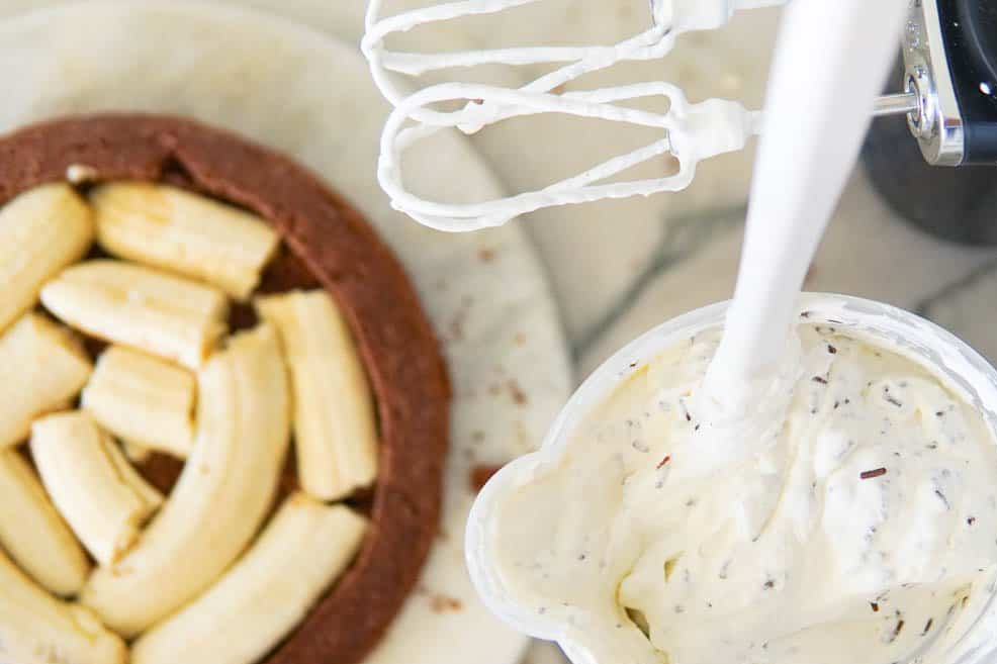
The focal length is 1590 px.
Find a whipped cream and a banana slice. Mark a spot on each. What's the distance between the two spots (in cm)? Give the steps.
Whipped cream: pixel (768, 522), depth ≈ 50.2 cm
Banana slice: pixel (207, 488), depth ≈ 62.7 cm
Difference in the image plane ≈ 20.8 cm
Depth difference = 62.7 - 50.2 = 12.5 cm
Distance = √(difference in the image plane² + depth difference²) = √(20.8² + 12.5²) = 24.3 cm
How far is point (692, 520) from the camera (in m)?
0.512
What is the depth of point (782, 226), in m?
0.381
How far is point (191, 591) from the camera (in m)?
0.637
